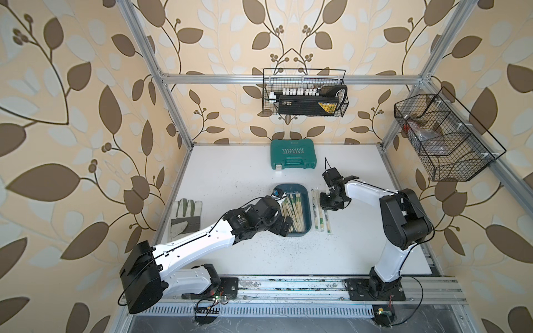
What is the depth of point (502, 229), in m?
0.610
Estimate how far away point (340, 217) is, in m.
0.928
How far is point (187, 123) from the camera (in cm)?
115.3
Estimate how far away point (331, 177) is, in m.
0.804
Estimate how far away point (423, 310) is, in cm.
71.2
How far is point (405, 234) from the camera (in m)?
0.492
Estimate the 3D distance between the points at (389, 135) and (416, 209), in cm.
78.8
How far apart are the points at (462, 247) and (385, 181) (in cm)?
40.8
